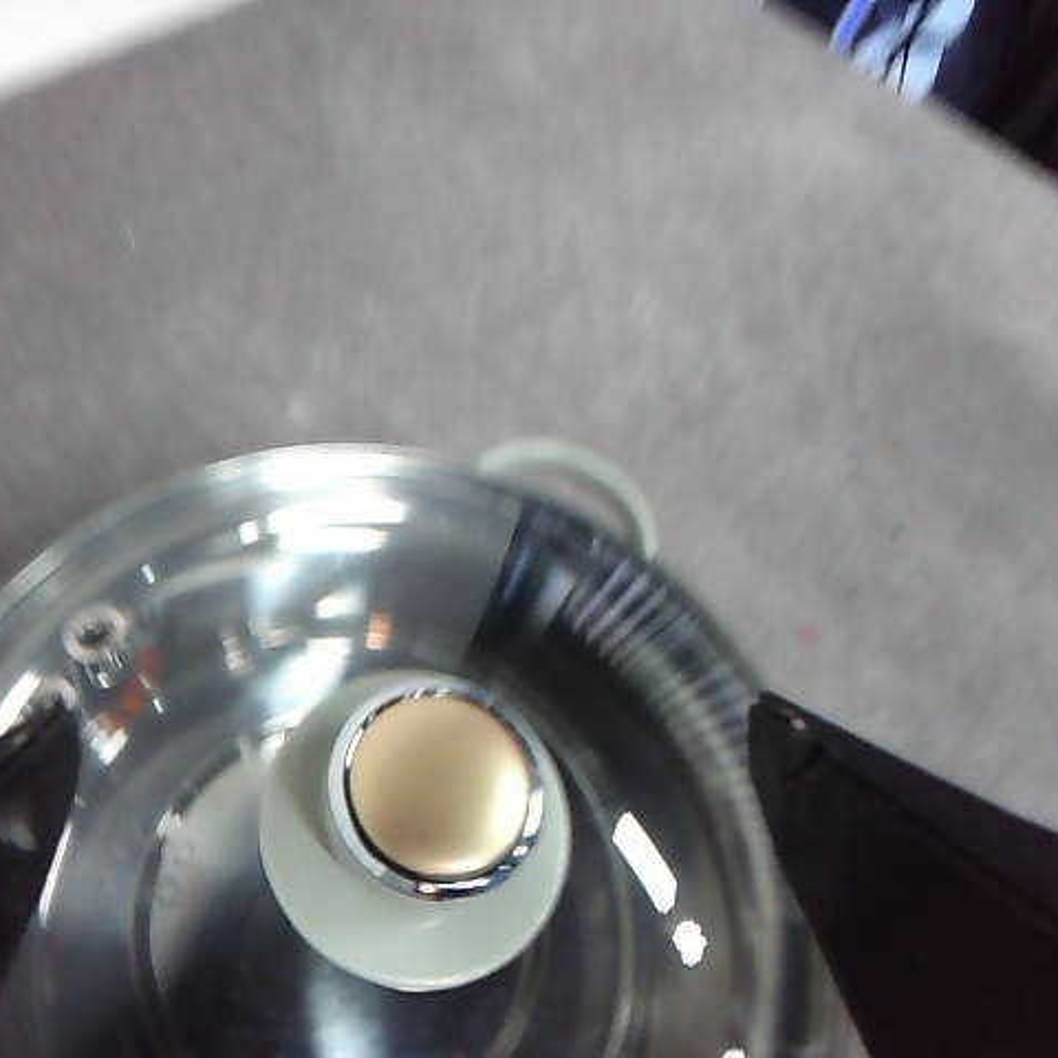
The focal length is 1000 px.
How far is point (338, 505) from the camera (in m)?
0.317
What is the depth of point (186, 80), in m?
0.606
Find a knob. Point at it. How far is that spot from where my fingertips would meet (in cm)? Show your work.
Where the fingertips would meet: pixel (414, 732), depth: about 13.3 cm
Knob: pixel (441, 792), depth: about 21.0 cm
Forward = object depth - fingertip depth = 21.0 - 13.3 = 7.7 cm
Right of the fingertips: about 0.6 cm
Down from the fingertips: about 2.8 cm
Distance = sqrt(forward^2 + right^2 + down^2) = sqrt(7.7^2 + 0.6^2 + 2.8^2) = 8.2 cm
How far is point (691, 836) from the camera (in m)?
0.311
